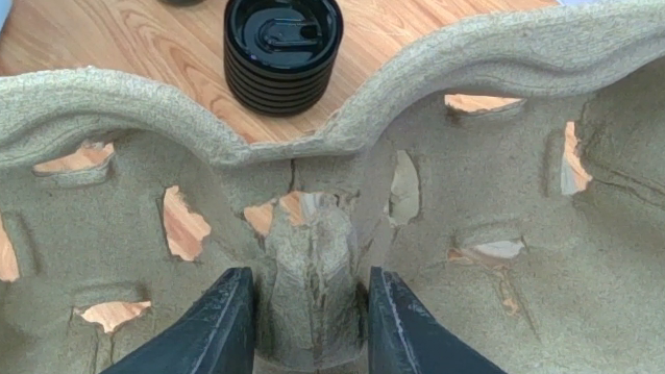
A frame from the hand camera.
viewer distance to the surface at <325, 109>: 23.1 inches.
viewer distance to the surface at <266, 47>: 20.5 inches.
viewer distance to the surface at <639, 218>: 6.6 inches.
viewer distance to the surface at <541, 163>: 6.8 inches.
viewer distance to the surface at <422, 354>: 3.7 inches.
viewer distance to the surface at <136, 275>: 6.8 inches.
